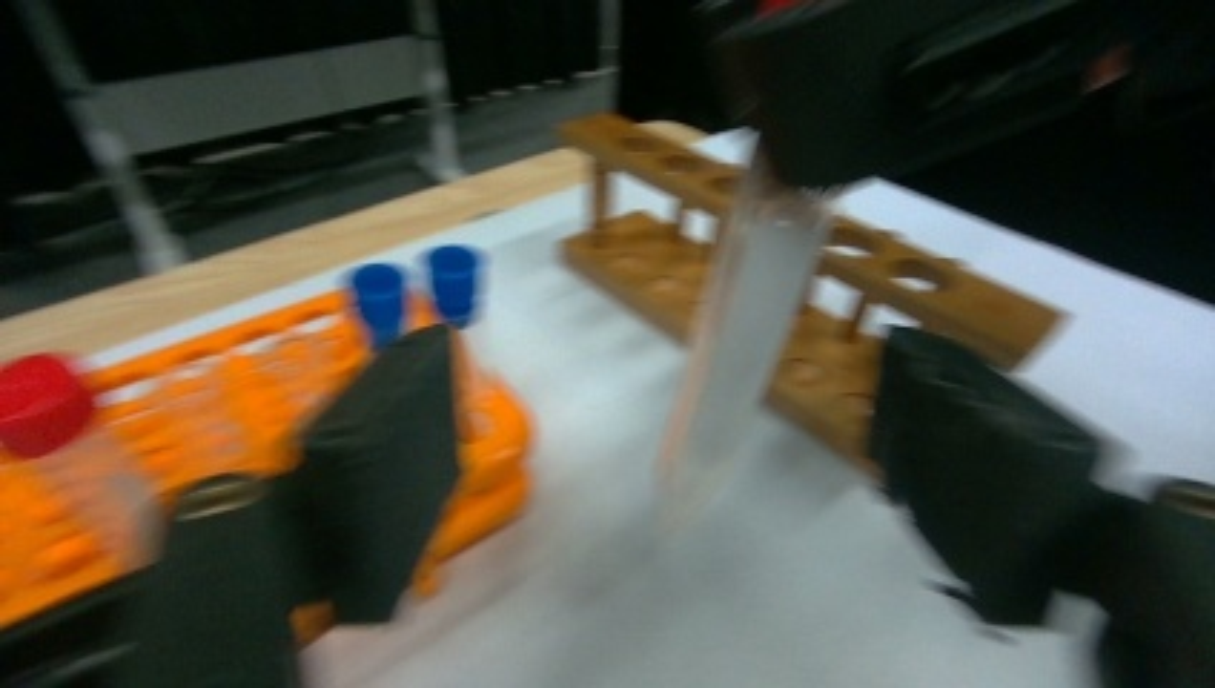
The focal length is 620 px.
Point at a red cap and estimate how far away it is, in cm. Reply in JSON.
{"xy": [41, 405], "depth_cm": 12.1}
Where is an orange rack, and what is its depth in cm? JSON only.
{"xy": [216, 417], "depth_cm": 21.4}
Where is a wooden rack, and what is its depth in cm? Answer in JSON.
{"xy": [818, 362], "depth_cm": 29.4}
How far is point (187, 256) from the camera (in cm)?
149.3
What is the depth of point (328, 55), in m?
1.521
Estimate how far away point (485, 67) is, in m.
2.224
